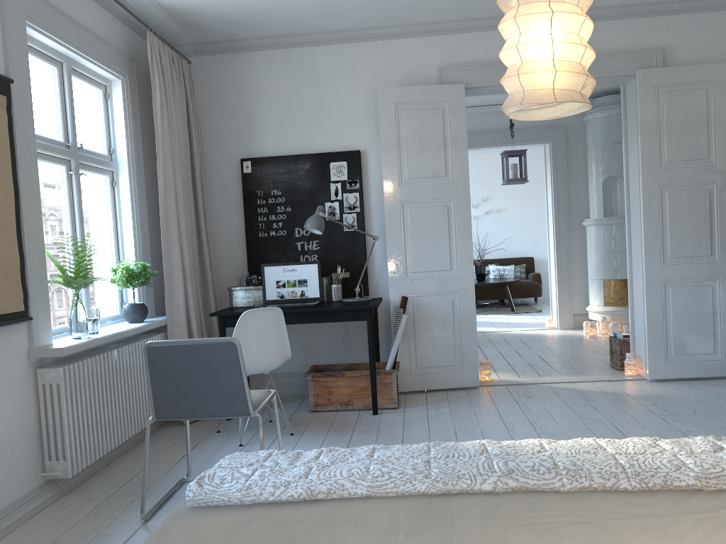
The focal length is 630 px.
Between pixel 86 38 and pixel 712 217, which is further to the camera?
pixel 712 217

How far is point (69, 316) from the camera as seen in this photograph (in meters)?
3.29

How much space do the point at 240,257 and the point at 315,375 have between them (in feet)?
4.09

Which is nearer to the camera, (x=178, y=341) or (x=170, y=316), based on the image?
(x=178, y=341)

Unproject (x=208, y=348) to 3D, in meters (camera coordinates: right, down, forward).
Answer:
(-0.65, 0.28, 2.66)

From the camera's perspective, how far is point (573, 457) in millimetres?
1482

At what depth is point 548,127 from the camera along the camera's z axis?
7.69m

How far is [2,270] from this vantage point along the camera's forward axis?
279 centimetres

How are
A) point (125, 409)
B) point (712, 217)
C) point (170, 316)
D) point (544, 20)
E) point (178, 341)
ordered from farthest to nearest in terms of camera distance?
point (712, 217) > point (170, 316) > point (125, 409) > point (178, 341) > point (544, 20)

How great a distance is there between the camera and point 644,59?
469cm

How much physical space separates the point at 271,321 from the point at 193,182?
61.4 inches

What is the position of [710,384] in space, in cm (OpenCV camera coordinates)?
(255, 74, 461)

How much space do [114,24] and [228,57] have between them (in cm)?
105

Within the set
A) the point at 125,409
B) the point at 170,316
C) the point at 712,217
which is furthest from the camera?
the point at 712,217

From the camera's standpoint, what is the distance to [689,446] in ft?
5.12

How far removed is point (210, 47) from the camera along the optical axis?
4.91m

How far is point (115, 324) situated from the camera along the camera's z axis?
4.03m

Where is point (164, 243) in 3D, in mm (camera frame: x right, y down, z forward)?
(-1321, -267, 4175)

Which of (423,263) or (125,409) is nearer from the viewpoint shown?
(125,409)

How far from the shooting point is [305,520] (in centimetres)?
135

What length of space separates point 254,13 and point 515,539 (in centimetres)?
410

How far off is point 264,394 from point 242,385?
38cm

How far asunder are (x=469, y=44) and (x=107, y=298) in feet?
10.6
